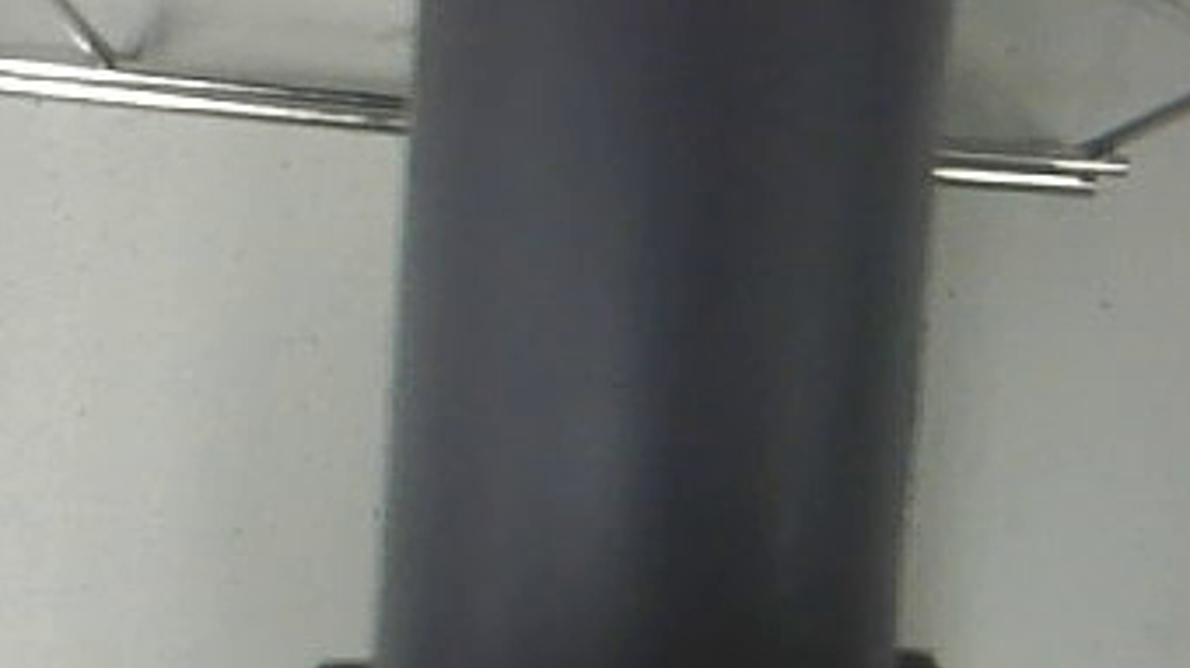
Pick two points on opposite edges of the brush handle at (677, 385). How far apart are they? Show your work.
Actual size ≈ 3.3 cm
Opposite edges: (398, 369), (912, 399)
Apparent size = √((912 - 398)² + (399 - 369)²) = 515 px
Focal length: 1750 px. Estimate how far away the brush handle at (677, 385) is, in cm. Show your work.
Depth = focal length × actual size / apparent size = 1750 × 3.3 / 515 = 11.2 cm
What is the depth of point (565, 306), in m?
0.103
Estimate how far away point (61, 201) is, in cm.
20.5
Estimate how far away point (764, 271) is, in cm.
10.5
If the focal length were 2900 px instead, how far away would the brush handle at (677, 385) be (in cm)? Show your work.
Depth = focal length × actual size / apparent size = 2900 × 3.3 / 515 = 18.6 cm
